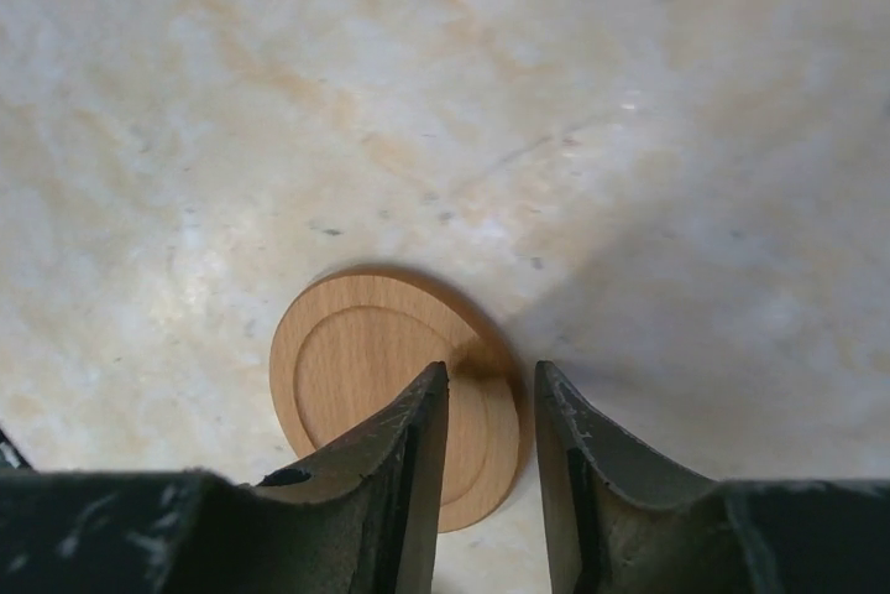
(1) Quick check: fingertips to the coaster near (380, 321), along the approach axis, how far?
Solution: ~0.018 metres.
(2) lateral delta fingertips to the coaster
Solution: Left by 0.033 metres.
